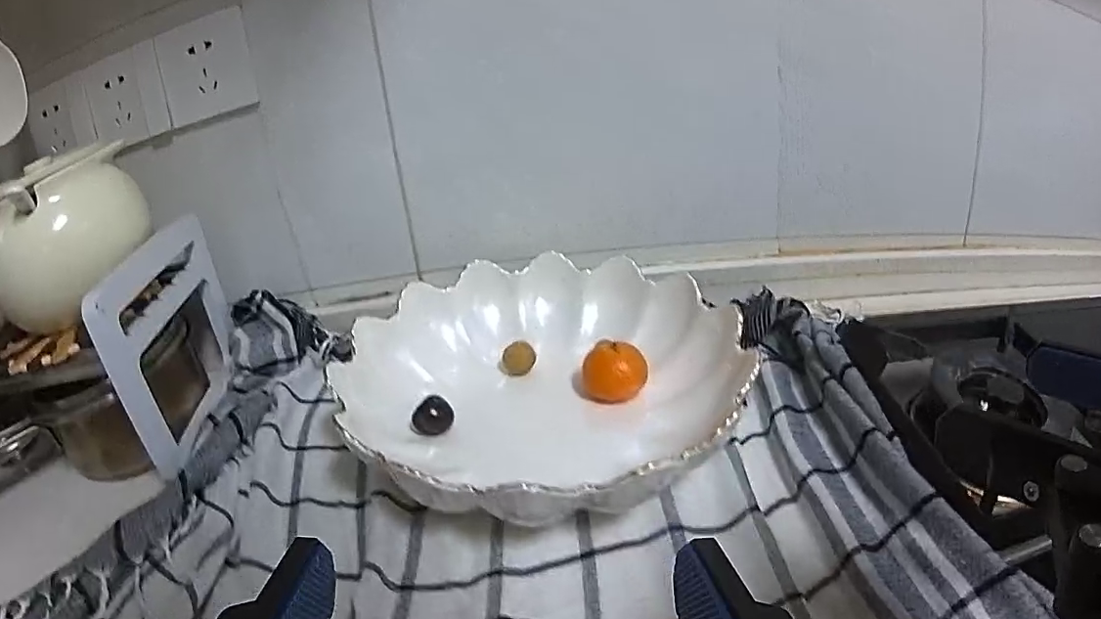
<question>If the robot picked up the mandarin, would it need to carry it left or right to reach the dark fruit seen at x=430, y=417?
a: left
b: right</question>
<answer>a</answer>
<question>choose one, left or right: which side of the dark fruit seen at x=430, y=417 is the white scalloped bowl seen at x=668, y=324 on in the picture?
a: right
b: left</question>
<answer>a</answer>
<question>Starting at the dark fruit seen at x=430, y=417 in the picture, would you move down or up to reach the white scalloped bowl seen at x=668, y=324?
a: down
b: up</question>
<answer>b</answer>
<question>Would you say the mandarin is narrower than 3.2 cm?
a: Yes
b: No</question>
<answer>b</answer>
